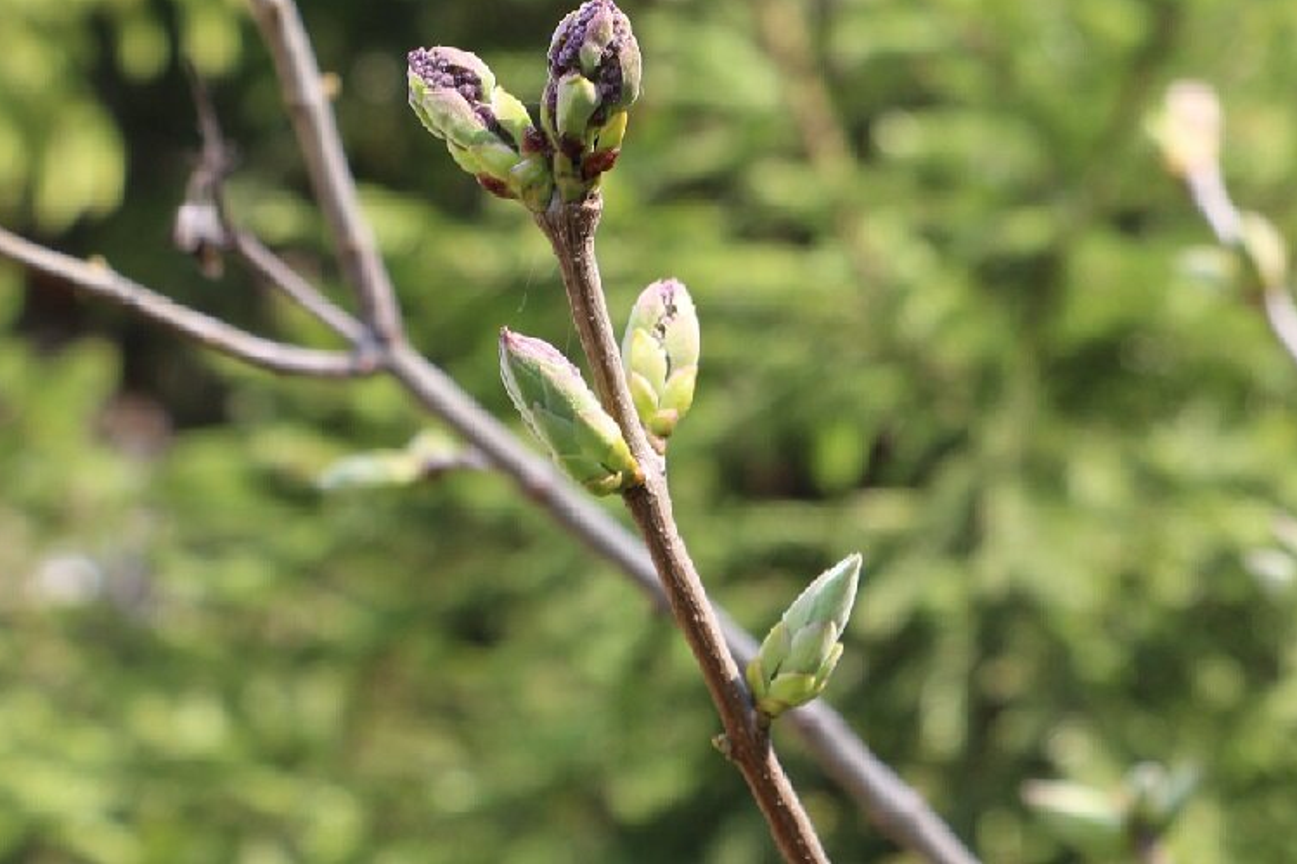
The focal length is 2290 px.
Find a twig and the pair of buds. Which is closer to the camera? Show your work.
Twig: pixel (225, 234), depth: about 25.5 cm
Pair of buds: pixel (561, 115), depth: about 16.2 cm
Depths: 16.2 < 25.5
Closer: pair of buds
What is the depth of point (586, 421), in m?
0.170
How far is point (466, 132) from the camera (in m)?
0.169
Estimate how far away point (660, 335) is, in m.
0.186
